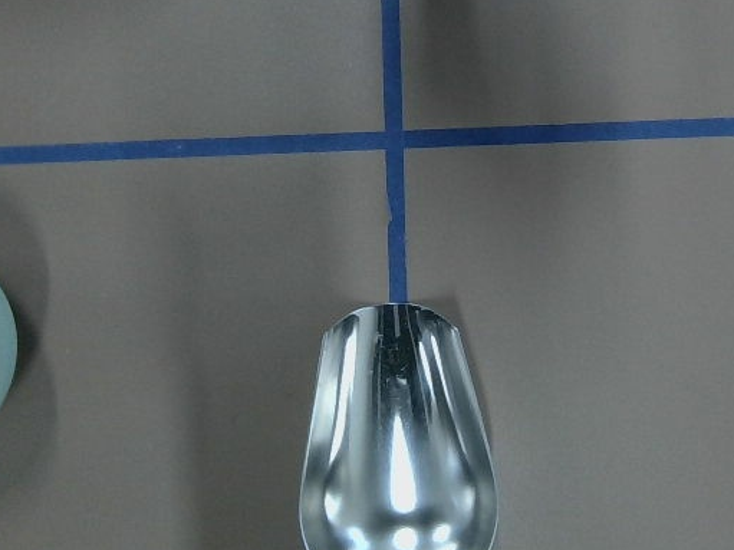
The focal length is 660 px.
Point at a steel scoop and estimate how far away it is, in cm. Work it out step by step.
Location: (397, 470)
Edge pixels: (305, 457), (490, 457)
Apparent span = 490 − 305 = 185 px
Actual span ≈ 9.5 cm
Depth = focal length × actual span ÷ apparent span = 660 × 9.5 ÷ 185 = 33.9 cm
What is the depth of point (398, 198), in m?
0.36
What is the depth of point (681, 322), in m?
0.36
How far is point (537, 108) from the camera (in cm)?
36.2
